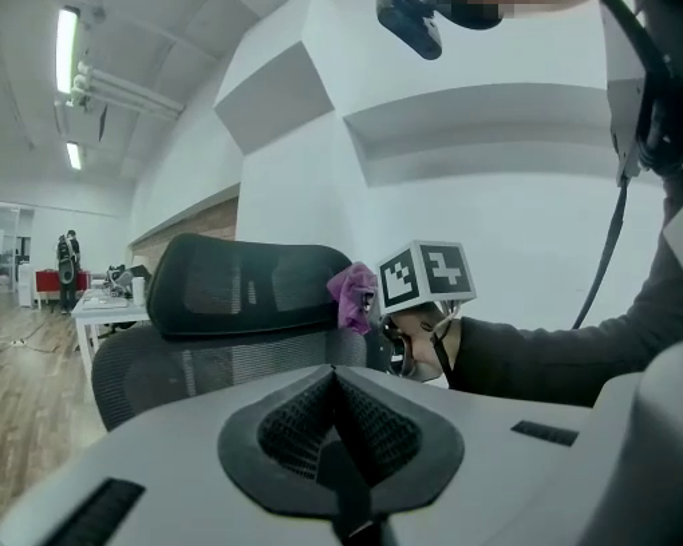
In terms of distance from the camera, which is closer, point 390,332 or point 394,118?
point 390,332

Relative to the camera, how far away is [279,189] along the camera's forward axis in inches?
21.49

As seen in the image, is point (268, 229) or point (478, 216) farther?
point (268, 229)

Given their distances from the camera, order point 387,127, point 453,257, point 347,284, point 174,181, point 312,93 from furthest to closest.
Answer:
point 174,181 > point 387,127 > point 312,93 > point 347,284 > point 453,257

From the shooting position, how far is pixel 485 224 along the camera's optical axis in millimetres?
454

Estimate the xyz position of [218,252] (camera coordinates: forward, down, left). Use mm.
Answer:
(308, -35, 207)

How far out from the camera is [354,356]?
45.1cm

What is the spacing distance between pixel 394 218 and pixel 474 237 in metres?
0.23

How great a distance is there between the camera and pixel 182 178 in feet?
3.97

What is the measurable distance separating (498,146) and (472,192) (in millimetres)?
159

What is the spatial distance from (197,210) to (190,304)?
129.2 cm

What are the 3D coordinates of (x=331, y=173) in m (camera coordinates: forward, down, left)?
(0.448, -0.237, 0.022)

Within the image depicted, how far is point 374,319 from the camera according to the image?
261 mm

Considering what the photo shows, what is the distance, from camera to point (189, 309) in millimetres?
241

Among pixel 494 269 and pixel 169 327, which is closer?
pixel 169 327

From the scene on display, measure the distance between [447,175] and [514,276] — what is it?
31.8 centimetres

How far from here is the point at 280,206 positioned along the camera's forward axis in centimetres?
53.8

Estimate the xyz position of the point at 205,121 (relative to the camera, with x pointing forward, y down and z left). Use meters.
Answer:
(1.110, -1.149, 1.010)

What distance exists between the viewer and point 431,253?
0.647 ft

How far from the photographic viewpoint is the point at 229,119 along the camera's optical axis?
0.55m

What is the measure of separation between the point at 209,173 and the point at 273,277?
1.05 m

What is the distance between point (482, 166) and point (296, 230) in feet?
1.74

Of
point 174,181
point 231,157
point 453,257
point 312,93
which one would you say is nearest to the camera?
point 453,257
